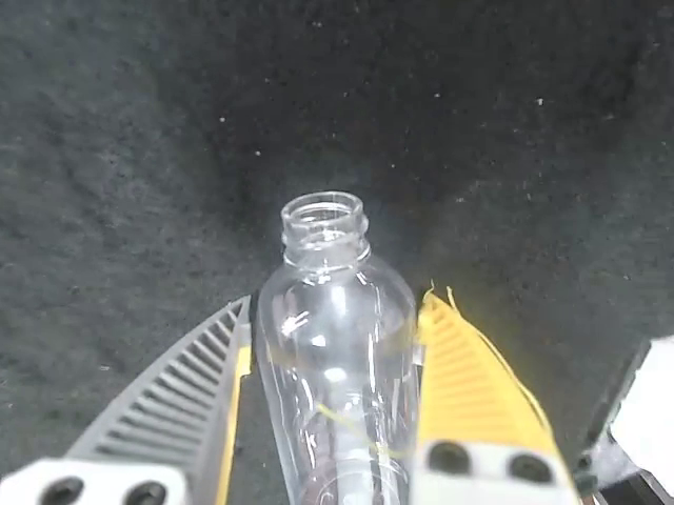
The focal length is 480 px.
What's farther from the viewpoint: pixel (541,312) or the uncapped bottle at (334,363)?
Pixel (541,312).

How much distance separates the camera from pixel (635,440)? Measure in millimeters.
Around 198 mm.

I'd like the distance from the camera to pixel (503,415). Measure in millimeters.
Roughly 89 mm.

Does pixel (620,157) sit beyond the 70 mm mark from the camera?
Yep

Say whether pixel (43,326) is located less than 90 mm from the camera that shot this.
Nope

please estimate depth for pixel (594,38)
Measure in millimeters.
About 125 mm from the camera.

